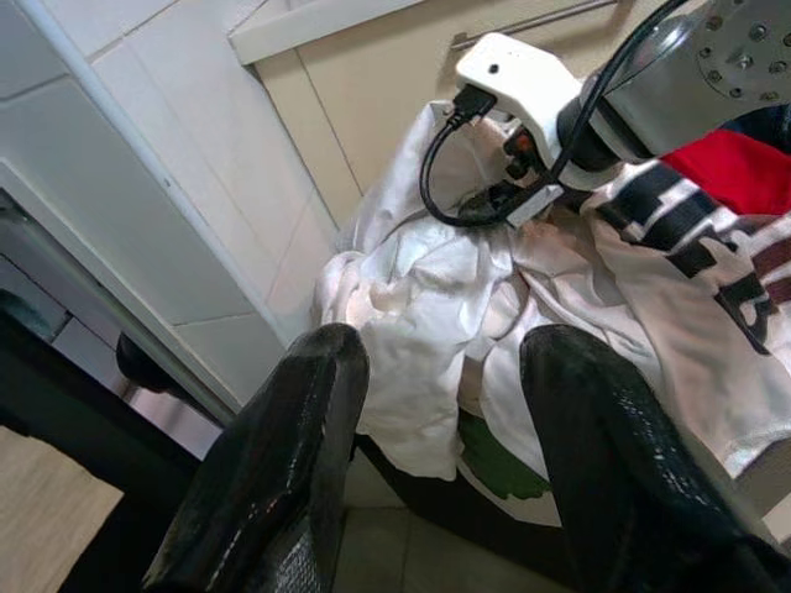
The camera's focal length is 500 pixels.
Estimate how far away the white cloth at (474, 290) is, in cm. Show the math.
True size ≈ 26.5 cm
Edge pixels: (316, 293), (714, 287)
Size in pixels = √((714 − 316)² + (293 − 287)²) = 398 px
Depth = focal length × true size ÷ size in pixels = 500 × 26.5 ÷ 398 = 33.3 cm
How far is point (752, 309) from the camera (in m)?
0.32
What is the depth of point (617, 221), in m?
0.37
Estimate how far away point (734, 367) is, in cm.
31.1
